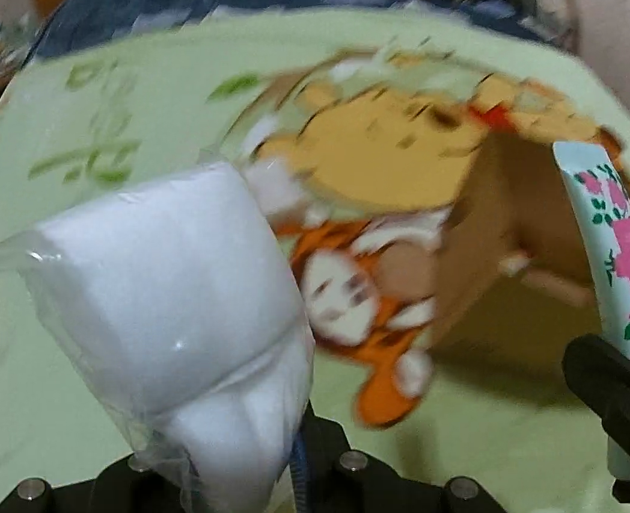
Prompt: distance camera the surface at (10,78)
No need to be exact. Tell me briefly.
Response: In this image, the depth of the surface at (10,78) is roughly 36 inches.

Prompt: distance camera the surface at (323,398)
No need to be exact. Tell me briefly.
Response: In this image, the depth of the surface at (323,398) is roughly 12 inches.

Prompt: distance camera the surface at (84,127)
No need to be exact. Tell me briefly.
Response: In this image, the depth of the surface at (84,127) is roughly 20 inches.

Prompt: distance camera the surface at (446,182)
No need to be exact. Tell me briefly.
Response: In this image, the depth of the surface at (446,182) is roughly 18 inches.

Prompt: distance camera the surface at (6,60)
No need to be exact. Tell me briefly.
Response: In this image, the depth of the surface at (6,60) is roughly 38 inches.

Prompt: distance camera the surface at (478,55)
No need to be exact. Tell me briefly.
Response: In this image, the depth of the surface at (478,55) is roughly 28 inches.

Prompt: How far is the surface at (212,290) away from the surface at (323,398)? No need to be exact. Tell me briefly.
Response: The distance of the surface at (212,290) from the surface at (323,398) is about 11 inches.

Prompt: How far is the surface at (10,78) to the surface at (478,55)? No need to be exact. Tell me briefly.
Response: The 3D distance between the surface at (10,78) and the surface at (478,55) comes to 60 inches.

